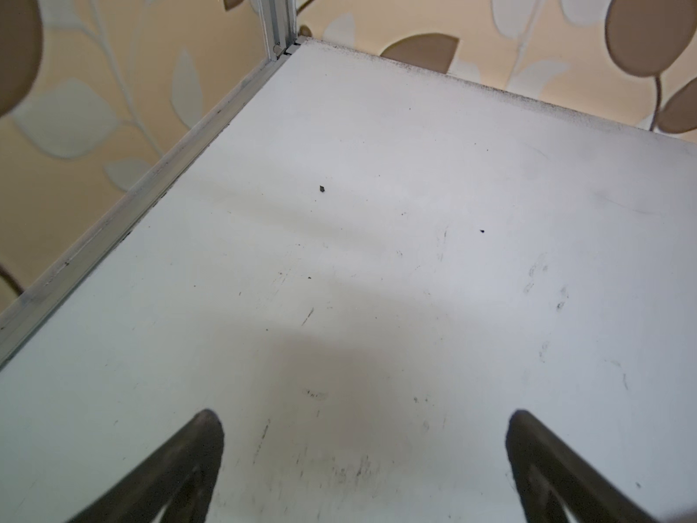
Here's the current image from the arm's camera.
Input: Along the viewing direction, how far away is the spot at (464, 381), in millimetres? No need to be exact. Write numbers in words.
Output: one hundred seventy-seven millimetres
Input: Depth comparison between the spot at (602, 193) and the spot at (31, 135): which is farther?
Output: the spot at (602, 193)
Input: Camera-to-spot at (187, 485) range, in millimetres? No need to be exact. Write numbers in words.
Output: eighty-two millimetres
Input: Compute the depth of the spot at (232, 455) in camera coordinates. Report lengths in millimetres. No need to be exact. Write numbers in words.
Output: one hundred fifty-five millimetres
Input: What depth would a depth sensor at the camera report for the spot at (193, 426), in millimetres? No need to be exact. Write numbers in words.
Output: eighty-four millimetres
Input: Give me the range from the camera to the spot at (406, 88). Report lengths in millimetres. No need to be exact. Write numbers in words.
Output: three hundred forty-eight millimetres
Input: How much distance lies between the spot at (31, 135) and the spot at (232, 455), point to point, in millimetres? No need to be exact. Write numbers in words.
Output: two hundred forty-six millimetres
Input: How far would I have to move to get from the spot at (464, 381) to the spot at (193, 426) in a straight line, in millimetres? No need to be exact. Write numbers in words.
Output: one hundred fifty-one millimetres
